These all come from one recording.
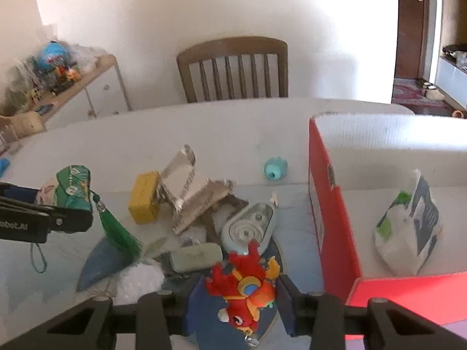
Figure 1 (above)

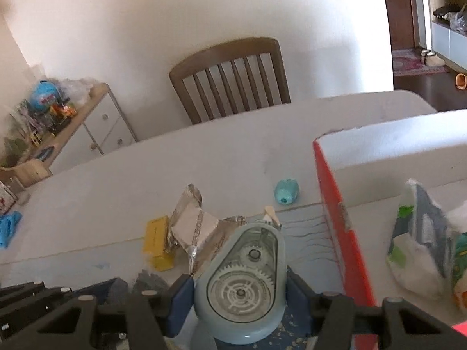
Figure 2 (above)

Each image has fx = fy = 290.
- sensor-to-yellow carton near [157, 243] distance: 35.7 centimeters.
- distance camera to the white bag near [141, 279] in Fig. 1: 27.5 centimeters.
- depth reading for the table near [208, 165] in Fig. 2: 49.4 centimeters.
